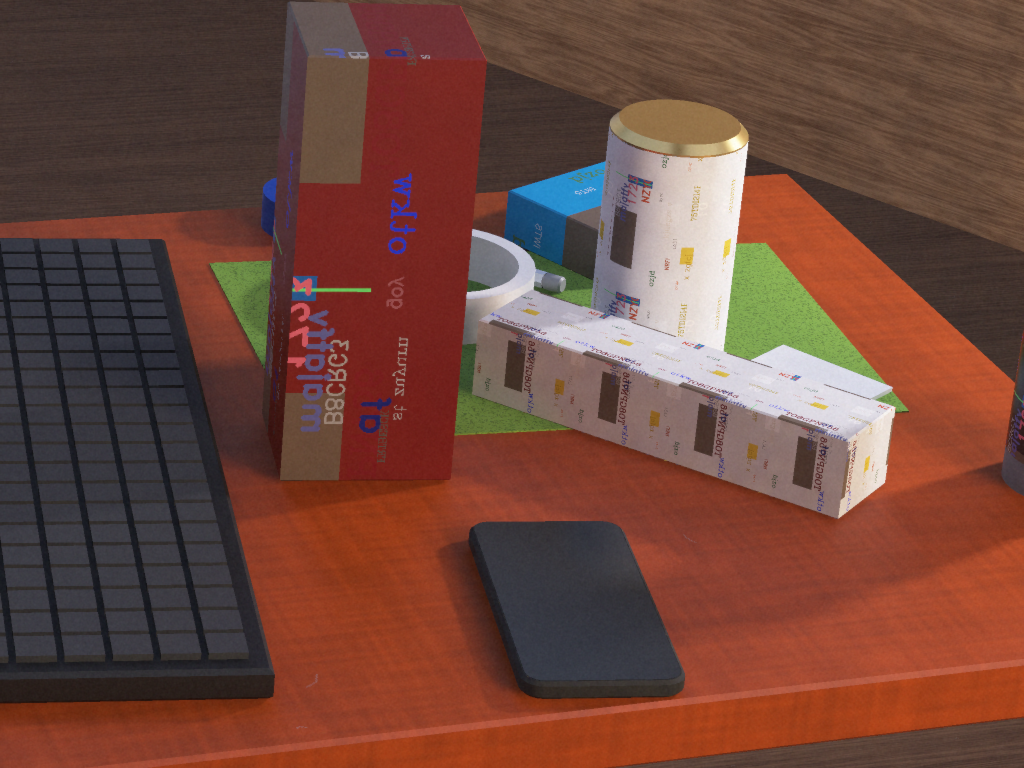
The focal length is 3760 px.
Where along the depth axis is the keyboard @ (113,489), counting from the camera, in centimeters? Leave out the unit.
161

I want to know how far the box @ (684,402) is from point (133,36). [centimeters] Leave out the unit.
317

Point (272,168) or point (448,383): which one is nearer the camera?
point (448,383)

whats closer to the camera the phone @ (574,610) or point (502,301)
phone @ (574,610)

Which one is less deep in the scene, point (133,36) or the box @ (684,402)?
box @ (684,402)

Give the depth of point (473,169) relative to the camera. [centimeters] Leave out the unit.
162

